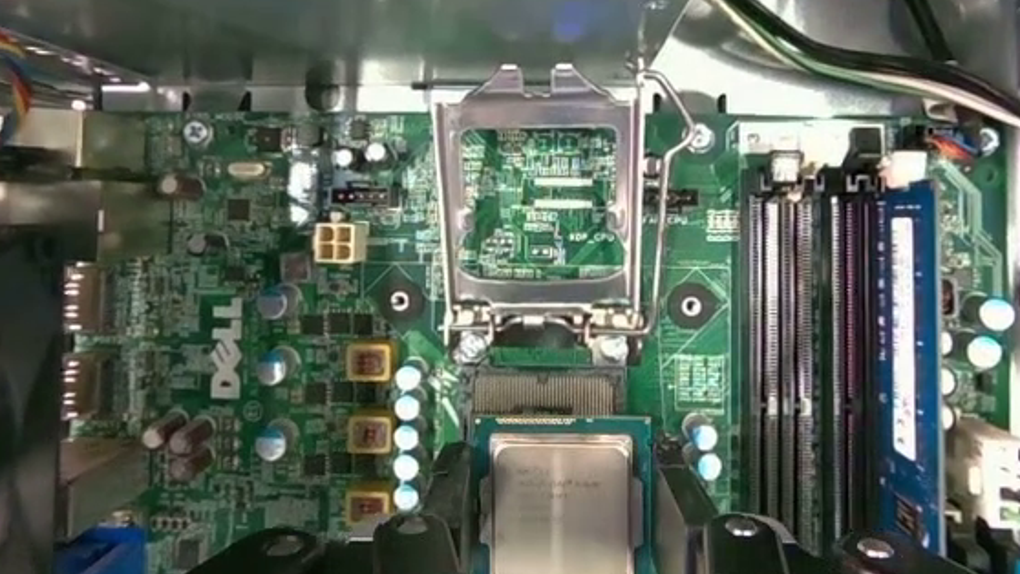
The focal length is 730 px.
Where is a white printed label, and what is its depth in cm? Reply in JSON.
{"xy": [900, 223], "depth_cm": 16.4}
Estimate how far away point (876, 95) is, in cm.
19.1
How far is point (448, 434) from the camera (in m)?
0.186
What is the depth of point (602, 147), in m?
0.189
